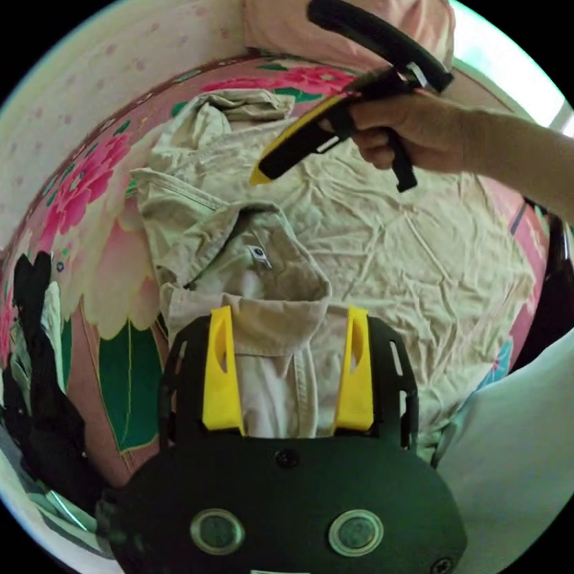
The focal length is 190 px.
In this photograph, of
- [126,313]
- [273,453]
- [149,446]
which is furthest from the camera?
[126,313]

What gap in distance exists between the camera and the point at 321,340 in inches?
7.71

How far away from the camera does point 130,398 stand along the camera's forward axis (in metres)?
0.185

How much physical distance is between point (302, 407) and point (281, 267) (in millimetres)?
152

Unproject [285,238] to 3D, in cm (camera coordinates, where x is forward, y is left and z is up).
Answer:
(22.1, 0.2, 5.6)

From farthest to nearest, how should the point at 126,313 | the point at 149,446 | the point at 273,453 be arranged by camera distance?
the point at 126,313, the point at 149,446, the point at 273,453

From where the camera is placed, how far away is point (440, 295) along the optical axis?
20.6 centimetres

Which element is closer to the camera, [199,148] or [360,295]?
[360,295]

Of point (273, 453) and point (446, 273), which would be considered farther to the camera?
point (446, 273)

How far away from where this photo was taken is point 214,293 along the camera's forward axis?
0.688 ft

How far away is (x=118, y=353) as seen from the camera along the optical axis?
0.673ft

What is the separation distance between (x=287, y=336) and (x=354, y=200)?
205 mm

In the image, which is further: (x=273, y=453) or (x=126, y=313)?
(x=126, y=313)

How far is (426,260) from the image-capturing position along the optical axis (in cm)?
22.2

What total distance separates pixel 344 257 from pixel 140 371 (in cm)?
30.1

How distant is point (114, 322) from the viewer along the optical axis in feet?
0.725

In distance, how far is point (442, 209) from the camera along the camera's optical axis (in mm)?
246

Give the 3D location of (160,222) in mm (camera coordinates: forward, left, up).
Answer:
(249, 188, 101)

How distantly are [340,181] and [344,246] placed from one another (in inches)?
4.45

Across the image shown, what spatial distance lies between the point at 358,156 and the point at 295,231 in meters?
0.200

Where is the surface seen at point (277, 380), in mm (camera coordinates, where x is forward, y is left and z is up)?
(185, 10, -95)

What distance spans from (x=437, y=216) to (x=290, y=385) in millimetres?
325

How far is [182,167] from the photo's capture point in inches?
11.03
